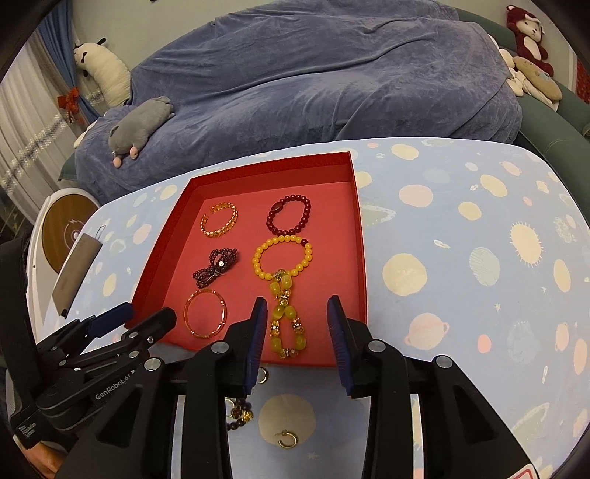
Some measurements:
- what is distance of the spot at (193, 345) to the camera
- 216 mm
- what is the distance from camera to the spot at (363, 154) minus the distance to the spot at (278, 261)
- 82 mm
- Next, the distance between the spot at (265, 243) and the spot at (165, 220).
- 222 mm
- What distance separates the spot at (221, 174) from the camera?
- 313 mm
